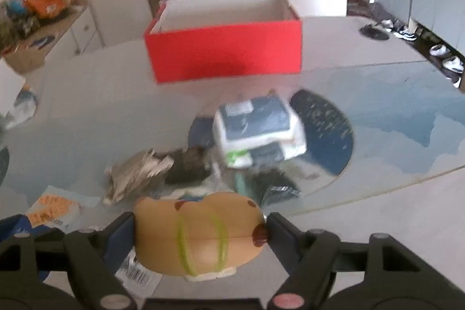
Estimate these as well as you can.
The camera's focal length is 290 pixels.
Would a computed width ratio of the red box at (225, 33) over the tan capybara toy at (204, 240) above one be a mistake?
(1) no (2) yes
Answer: 1
If a gripper carried one of them right in front of its camera, which would leave less of the scene visible, the tan capybara toy at (204, 240) or the red box at (225, 33)?
(1) the red box (2) the tan capybara toy
Answer: 1
